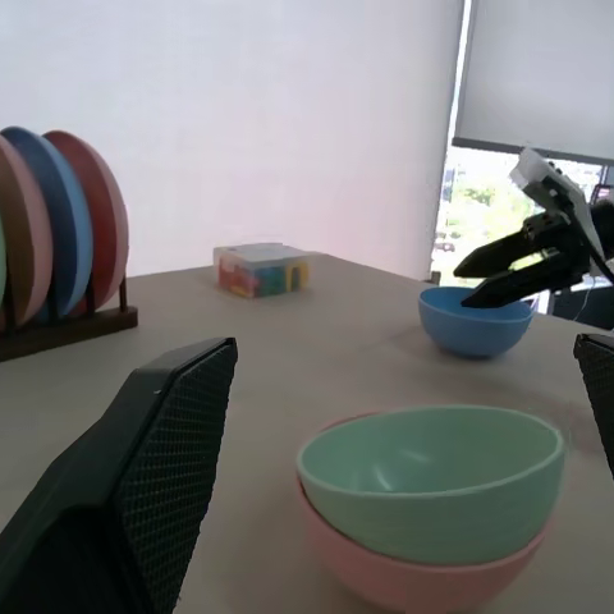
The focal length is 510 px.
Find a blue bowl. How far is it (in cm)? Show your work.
Pixel: (439, 310)
Edges: (420, 311), (522, 336)
Size in the image = √((522 − 420)² + (336 − 311)²) = 105 px
True size ≈ 11.2 cm
Distance = focal length × true size / size in the image = 510 × 11.2 / 105 = 54.4 cm
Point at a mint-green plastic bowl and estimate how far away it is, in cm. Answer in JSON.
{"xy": [468, 491], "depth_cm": 19.4}
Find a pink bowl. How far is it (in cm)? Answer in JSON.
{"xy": [388, 582], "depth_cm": 20.5}
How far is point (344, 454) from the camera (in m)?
0.29
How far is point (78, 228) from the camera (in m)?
0.48
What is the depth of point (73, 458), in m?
0.06
